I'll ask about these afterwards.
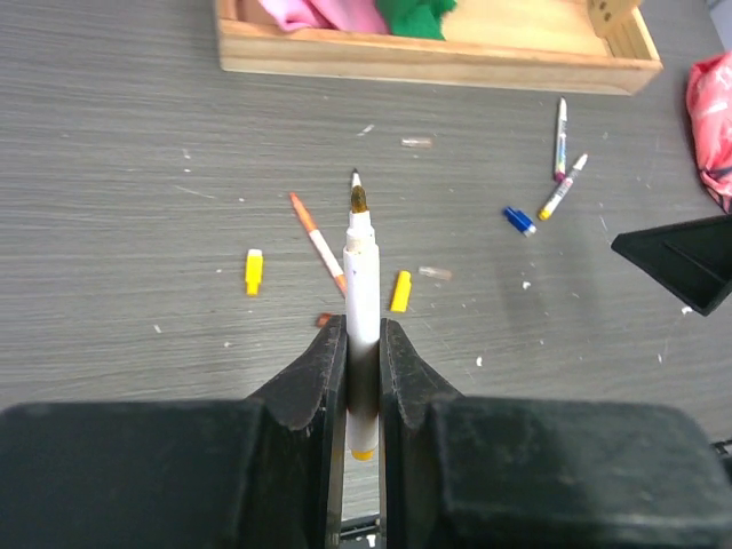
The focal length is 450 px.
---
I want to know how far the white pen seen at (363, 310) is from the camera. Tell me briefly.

I'd estimate 11.7 centimetres.

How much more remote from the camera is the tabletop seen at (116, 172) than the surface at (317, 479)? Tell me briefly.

Estimated 32.2 centimetres.

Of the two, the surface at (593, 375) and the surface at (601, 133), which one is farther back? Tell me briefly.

The surface at (601, 133) is further.

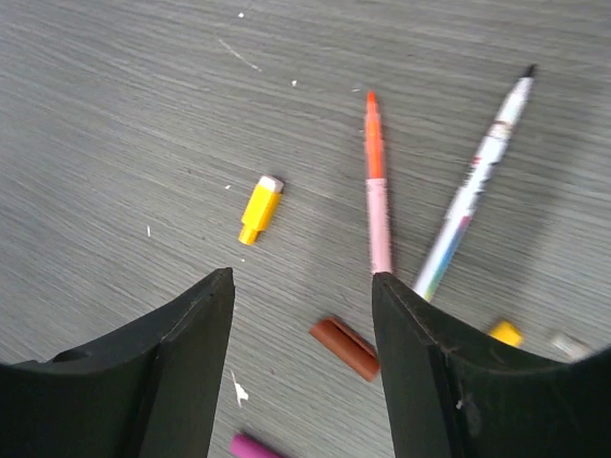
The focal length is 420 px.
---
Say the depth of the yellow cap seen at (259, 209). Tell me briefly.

Around 23.8 centimetres.

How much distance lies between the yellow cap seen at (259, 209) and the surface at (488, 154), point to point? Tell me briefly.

They're about 12.1 centimetres apart.

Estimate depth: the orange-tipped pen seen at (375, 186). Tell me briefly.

It's roughly 21.4 centimetres from the lens.

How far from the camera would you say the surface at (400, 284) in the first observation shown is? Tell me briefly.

About 43.1 centimetres.

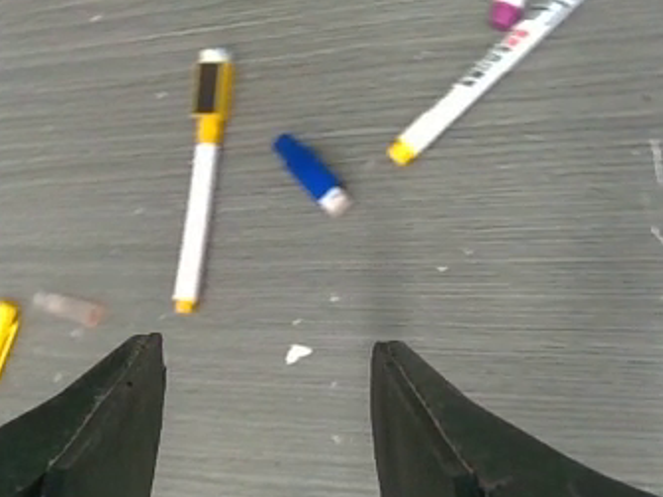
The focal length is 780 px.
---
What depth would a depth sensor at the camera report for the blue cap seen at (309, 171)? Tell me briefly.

Approximately 31.0 centimetres.

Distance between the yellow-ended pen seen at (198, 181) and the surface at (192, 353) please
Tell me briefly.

Close to 7.4 centimetres.

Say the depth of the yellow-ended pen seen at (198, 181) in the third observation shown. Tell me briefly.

Around 32.9 centimetres.

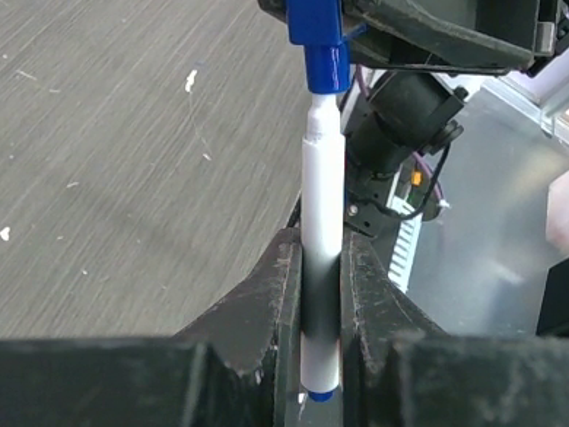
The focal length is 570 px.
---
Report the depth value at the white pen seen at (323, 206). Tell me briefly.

It's roughly 12.3 centimetres from the lens.

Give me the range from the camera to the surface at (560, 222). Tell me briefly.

It's 68.1 centimetres away.

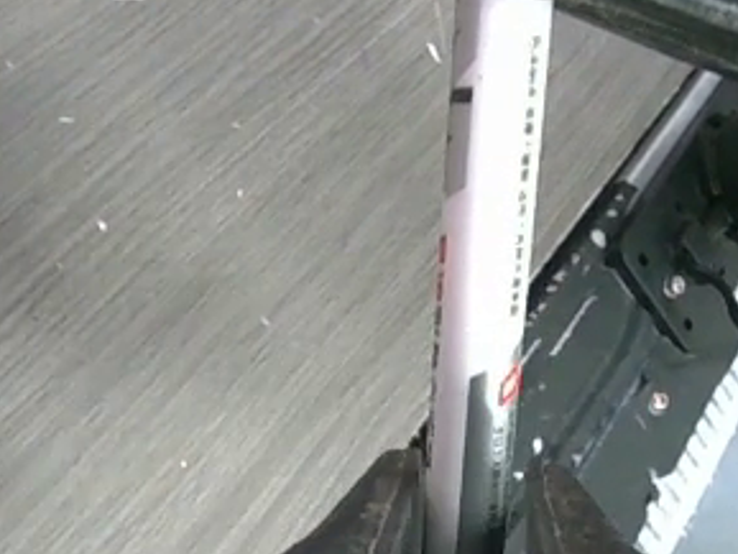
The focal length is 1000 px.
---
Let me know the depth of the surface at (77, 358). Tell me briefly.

30.8 centimetres from the camera.

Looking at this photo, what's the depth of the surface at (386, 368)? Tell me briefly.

Somewhere near 36.8 centimetres.

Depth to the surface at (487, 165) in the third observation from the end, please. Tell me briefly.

Close to 30.3 centimetres.

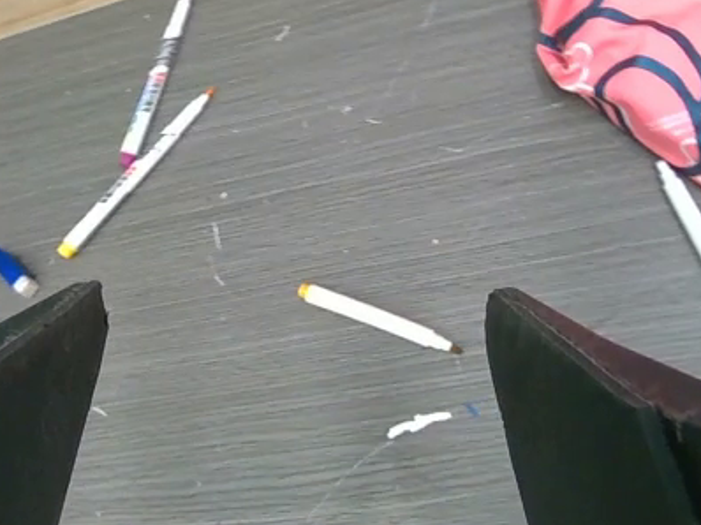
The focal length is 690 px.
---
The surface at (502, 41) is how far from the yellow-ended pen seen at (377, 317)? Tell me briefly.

~17.4 centimetres

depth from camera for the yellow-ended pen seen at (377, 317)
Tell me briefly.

The yellow-ended pen seen at (377, 317) sits about 35.3 centimetres away.

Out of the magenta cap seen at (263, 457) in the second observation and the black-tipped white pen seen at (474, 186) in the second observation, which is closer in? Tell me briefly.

The black-tipped white pen is closer to the camera.

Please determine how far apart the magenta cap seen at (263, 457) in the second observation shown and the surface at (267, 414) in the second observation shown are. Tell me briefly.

Roughly 2.4 centimetres in a straight line.

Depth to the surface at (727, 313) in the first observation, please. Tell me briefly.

It's roughly 56.4 centimetres from the lens.

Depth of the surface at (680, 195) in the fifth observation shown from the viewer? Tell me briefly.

Looks like 46.9 centimetres.

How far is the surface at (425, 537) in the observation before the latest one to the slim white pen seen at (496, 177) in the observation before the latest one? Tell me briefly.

That's roughly 4.6 centimetres.

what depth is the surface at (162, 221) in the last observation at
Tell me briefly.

I'd say 39.9 centimetres.

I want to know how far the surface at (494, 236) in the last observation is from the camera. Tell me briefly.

35.9 centimetres or so.

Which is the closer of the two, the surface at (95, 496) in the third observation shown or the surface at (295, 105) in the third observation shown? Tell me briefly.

It's the surface at (95, 496) in the third observation shown.

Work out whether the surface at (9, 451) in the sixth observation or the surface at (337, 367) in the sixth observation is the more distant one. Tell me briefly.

The surface at (337, 367) in the sixth observation is the more distant one.

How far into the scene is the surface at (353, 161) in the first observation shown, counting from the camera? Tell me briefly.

Somewhere near 46.8 centimetres.

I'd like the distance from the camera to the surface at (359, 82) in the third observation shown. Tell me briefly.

It's roughly 32.1 centimetres from the lens.

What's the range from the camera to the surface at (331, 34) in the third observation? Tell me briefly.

Roughly 32.7 centimetres.

